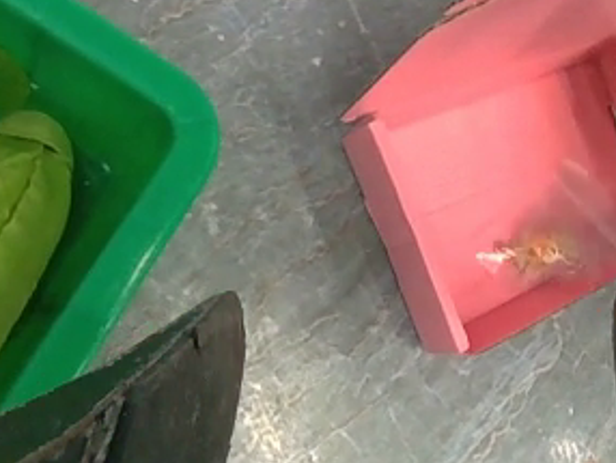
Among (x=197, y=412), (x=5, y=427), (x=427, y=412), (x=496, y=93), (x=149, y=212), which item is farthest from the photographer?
(x=496, y=93)

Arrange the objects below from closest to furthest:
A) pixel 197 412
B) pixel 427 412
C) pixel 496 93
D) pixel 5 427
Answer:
pixel 5 427 → pixel 197 412 → pixel 427 412 → pixel 496 93

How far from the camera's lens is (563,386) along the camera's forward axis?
0.317 m

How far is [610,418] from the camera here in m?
0.323

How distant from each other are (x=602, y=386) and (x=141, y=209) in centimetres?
20.5

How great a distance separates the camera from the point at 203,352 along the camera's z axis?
0.425 feet

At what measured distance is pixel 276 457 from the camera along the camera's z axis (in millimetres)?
275

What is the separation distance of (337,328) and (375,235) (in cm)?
3.5

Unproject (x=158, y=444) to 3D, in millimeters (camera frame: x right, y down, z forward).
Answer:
(-18, 27, 110)

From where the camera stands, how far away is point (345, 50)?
11.85 inches

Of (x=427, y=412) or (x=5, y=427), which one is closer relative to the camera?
(x=5, y=427)

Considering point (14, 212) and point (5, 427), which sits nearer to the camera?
point (5, 427)

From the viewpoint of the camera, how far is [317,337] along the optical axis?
0.933 feet

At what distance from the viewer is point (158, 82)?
21.1 cm

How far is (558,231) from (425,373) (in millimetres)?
79

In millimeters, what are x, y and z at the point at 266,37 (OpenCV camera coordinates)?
(-14, -66, 291)

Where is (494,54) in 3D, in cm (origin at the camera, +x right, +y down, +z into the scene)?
(6.0, -5.7, 26.8)

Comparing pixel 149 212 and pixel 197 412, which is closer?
pixel 197 412

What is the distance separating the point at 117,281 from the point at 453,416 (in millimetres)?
146

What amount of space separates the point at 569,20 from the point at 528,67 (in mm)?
43

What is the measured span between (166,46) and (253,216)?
0.200 feet

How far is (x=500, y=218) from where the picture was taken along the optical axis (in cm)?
31.3

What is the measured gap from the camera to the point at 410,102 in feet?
0.920
